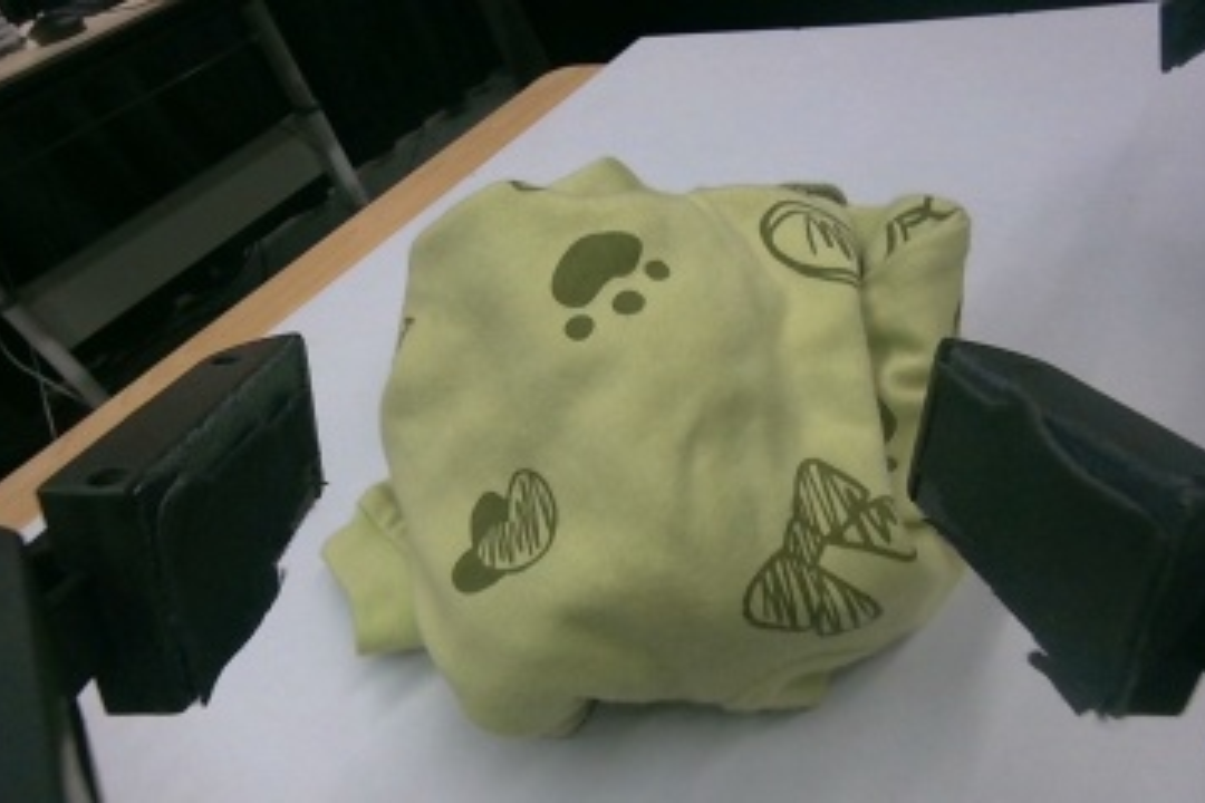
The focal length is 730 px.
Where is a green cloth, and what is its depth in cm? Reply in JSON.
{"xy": [637, 537], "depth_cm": 15.1}
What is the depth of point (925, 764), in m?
0.159
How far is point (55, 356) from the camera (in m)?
1.442
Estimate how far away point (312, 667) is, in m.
0.225
